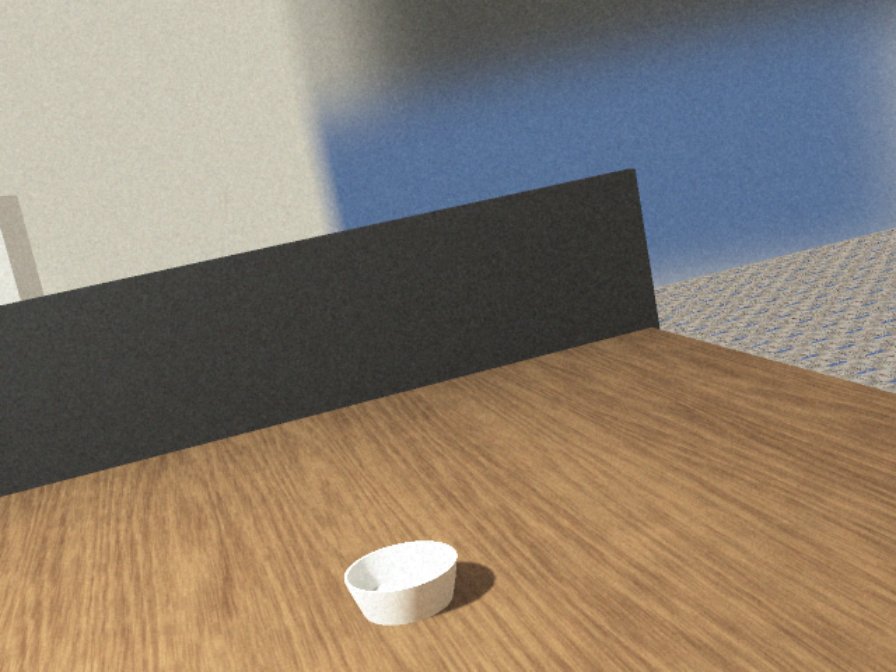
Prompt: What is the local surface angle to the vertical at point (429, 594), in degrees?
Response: 16 deg.

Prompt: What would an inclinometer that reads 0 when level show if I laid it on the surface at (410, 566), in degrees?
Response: 73 deg.

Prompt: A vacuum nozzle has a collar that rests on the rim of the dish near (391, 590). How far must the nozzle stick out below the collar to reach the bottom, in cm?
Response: 2.3 centimeters.

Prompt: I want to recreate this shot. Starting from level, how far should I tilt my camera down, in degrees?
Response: 11 deg.

